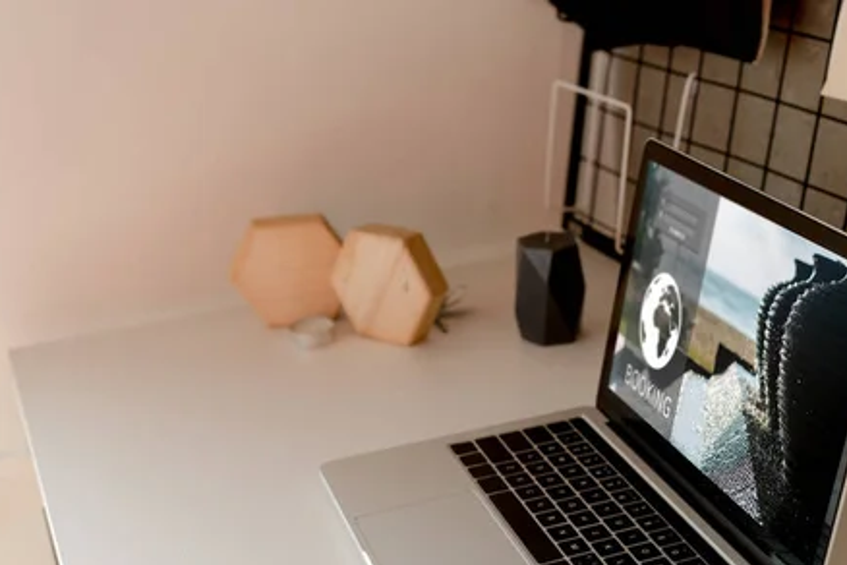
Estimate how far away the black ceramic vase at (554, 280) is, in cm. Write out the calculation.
Edge pixels: (548, 230), (548, 346)
Physical size ~ 12.1 cm
Size in pixels = 346 - 230 = 116 px
Focal length ~ 1150 px
Distance from the camera = focal length * physical size / size in pixels = 1150 * 12.1 / 116 = 120.0 cm
